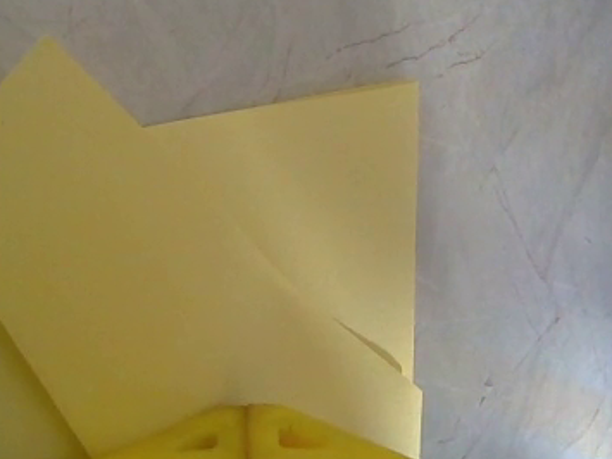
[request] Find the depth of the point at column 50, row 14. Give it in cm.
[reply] About 6 centimeters from the camera.
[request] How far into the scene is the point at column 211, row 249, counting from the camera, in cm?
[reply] Roughly 8 centimeters.
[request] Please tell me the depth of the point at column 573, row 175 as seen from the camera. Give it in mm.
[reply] Roughly 170 millimeters from the viewpoint.
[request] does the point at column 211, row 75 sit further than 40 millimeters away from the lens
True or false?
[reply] true
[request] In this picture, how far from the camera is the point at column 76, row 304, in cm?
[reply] Depth: 7 centimeters.
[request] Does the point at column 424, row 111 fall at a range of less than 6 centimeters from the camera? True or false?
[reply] false
